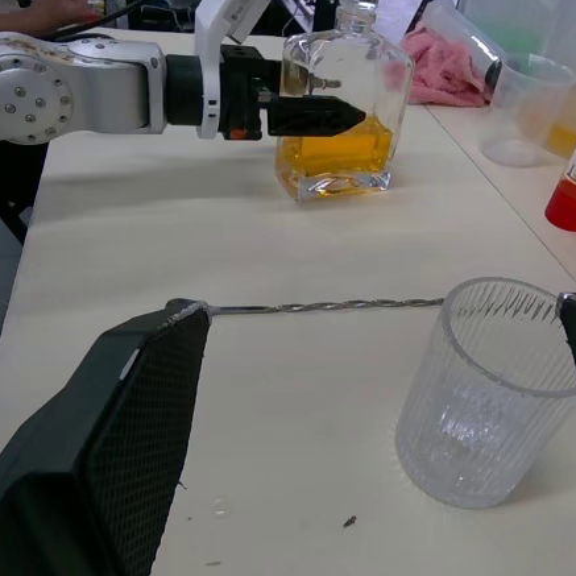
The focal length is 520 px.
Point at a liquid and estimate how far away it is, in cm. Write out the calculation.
Location: (343, 164)
Opposite edges: (277, 172), (390, 150)
Size in the image = √((390 − 277)² + (172 − 150)²) = 115 px
True size ≈ 9.4 cm
Distance from the camera = focal length × true size / size in the image = 520 × 9.4 / 115 = 42.5 cm
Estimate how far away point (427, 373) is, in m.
0.229
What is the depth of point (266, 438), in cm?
26.1
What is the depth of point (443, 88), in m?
0.617
